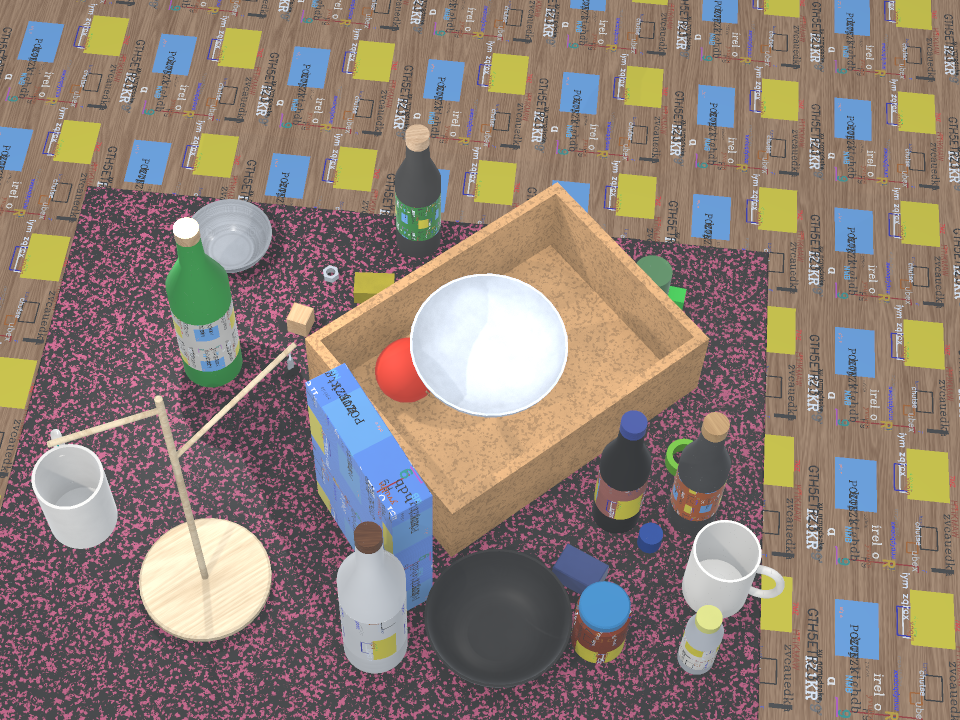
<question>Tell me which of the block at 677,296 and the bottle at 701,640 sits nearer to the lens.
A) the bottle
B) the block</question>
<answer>A</answer>
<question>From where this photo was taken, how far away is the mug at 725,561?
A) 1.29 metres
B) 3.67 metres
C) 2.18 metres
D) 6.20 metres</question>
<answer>C</answer>
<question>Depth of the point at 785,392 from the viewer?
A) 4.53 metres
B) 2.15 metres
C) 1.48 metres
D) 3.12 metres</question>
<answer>D</answer>
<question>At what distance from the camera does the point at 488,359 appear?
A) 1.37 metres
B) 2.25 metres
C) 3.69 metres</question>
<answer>B</answer>
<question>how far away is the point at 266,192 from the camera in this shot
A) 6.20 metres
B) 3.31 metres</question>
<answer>B</answer>
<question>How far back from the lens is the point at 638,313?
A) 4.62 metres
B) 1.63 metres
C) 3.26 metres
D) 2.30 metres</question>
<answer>D</answer>
